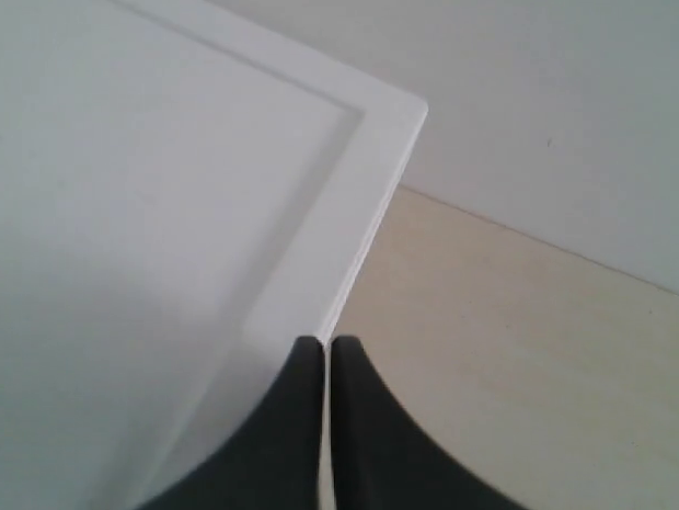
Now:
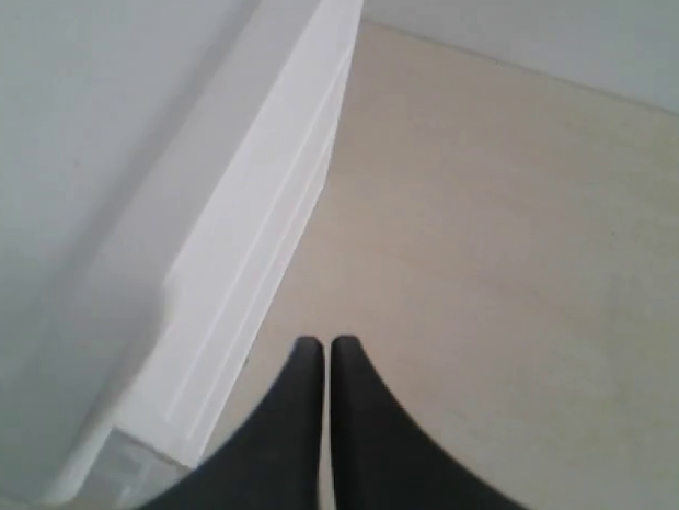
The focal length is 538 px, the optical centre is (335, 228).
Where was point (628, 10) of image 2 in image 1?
[639, 201]
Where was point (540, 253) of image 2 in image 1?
[556, 464]
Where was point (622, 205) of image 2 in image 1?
[640, 405]
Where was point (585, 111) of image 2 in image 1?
[593, 291]
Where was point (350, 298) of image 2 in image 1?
out of view
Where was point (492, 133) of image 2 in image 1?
[497, 311]
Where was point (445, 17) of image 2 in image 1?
[449, 187]
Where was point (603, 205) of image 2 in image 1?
[620, 405]
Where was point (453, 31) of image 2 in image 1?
[457, 201]
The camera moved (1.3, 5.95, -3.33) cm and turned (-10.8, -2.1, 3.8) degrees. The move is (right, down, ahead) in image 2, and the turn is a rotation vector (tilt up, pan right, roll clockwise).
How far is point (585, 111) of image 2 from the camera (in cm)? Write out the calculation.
In image 1: (593, 291)
Lens distortion: small
With the camera's turn undone = (593, 291) rotated by (10.8, 2.1, -3.8) degrees = (618, 171)
Parallax in y = 171 - 111 = 60 px
Pixels from centre = 171 - 228 = -57 px
Depth = (focal length × move down - pixels from centre × move ahead) / parallax = (538 × 5.95 - (-57) × (-3.33)) / 60 = (3201.1 - 189.81) / 60 = 3011.29 / 60 = 50.2 cm
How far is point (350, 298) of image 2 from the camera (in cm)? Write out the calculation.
In image 1: out of view, so can't triangulate
Depth ≈ 38.5 cm
